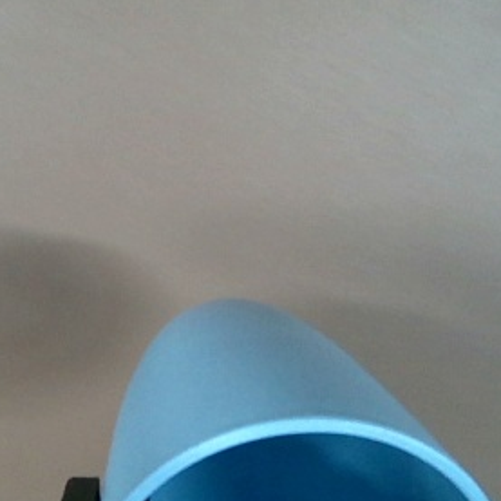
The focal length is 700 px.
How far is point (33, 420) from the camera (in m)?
0.33
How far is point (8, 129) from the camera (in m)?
0.29
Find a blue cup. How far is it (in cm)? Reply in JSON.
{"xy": [272, 456], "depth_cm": 21.7}
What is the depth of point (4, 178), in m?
0.30
